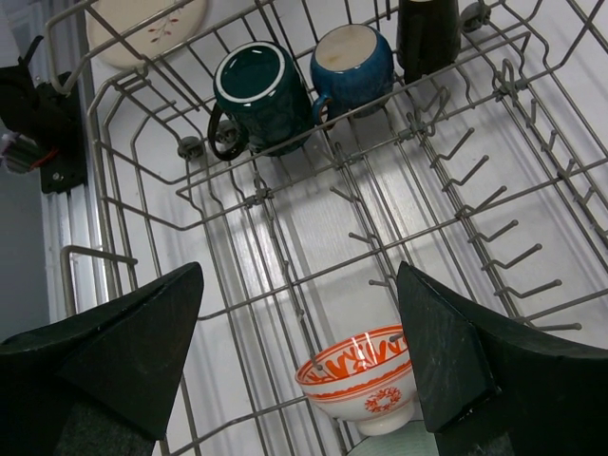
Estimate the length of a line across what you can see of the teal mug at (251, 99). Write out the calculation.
Actual size: about 9.8 cm
Edges: (235, 49), (267, 147)
Size in pixels = sqrt((267 - 235)^2 + (147 - 49)^2) = 103 px
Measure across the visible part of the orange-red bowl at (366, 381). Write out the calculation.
Actual size: about 8.8 cm
Edges: (345, 339), (373, 436)
Size in pixels = sqrt((373 - 345)^2 + (436 - 339)^2) = 101 px
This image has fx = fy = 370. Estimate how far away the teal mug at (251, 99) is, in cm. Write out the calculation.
Distance = focal length * actual size / size in pixels = 370 * 9.8 / 103 = 35.2 cm
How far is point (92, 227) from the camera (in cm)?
50.7
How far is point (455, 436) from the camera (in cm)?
9.0
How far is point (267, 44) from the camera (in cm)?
35.4
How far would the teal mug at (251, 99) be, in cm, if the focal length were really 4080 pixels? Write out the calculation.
Distance = focal length * actual size / size in pixels = 4080 * 9.8 / 103 = 388.2 cm
